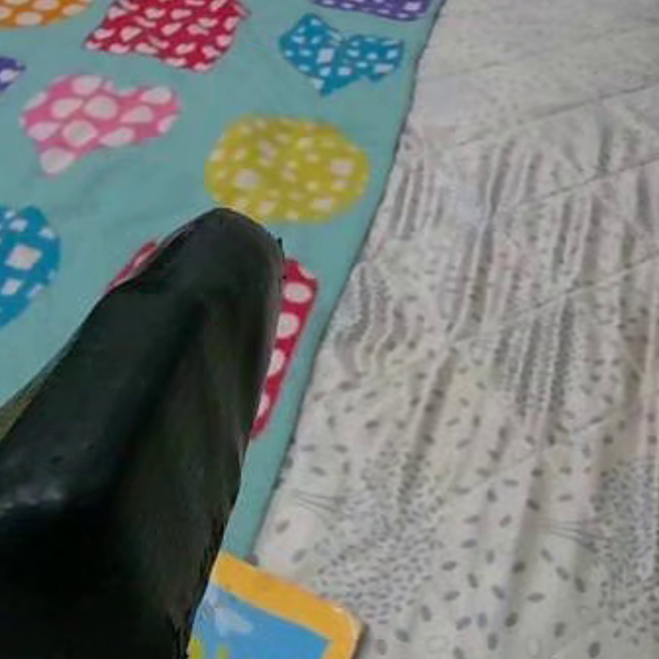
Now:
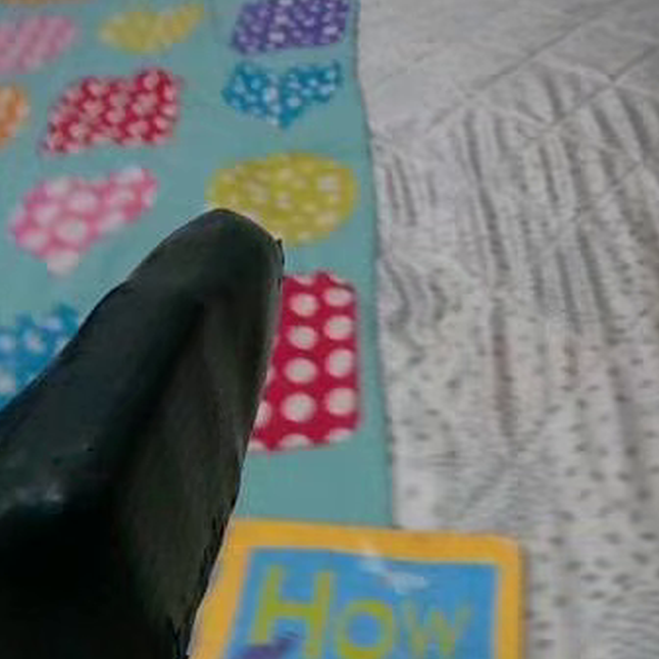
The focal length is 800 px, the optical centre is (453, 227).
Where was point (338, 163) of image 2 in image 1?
[360, 150]
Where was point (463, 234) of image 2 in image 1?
[451, 267]
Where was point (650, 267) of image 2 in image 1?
[623, 371]
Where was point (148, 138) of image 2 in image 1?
[190, 62]
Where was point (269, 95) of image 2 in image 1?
[324, 55]
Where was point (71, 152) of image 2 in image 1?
[114, 53]
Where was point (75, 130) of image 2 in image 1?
[127, 32]
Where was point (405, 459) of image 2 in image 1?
[290, 489]
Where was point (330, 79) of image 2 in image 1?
[390, 58]
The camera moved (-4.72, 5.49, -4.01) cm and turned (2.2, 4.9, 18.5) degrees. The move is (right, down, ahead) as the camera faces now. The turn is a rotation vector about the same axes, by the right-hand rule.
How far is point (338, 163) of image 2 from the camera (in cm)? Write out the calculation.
In image 1: (360, 150)
Lens distortion: small
Corrected for the turn = (360, 150) rotated by (-2.2, -4.9, -18.5) degrees = (276, 224)
Disparity in x = 276 − 338 = -62 px
Pixels from centre = 276 − 453 = -177 px
Depth = (focal length × move right − pixels from centre × move ahead) / disparity = (800 × (-4.72) − (-177) × (-4.01)) / (-62) = (-3776 − 709.77) / (-62) = -4485.77 / (-62) = 72.4 cm
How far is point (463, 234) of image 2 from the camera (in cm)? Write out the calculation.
In image 1: (451, 267)
Lens distortion: small
Corrected for the turn = (451, 267) rotated by (-2.2, -4.9, -18.5) degrees = (401, 307)
Disparity in y = 307 − 234 = 73 px
Pixels from centre = 307 − 227 = 80 px
Depth = (focal length × move down − pixels from centre × move ahead) / disparity = (800 × 5.49 − 80 × (-4.01)) / 73 = (4392 − (-320.8)) / 73 = 4712.8 / 73 = 64.6 cm
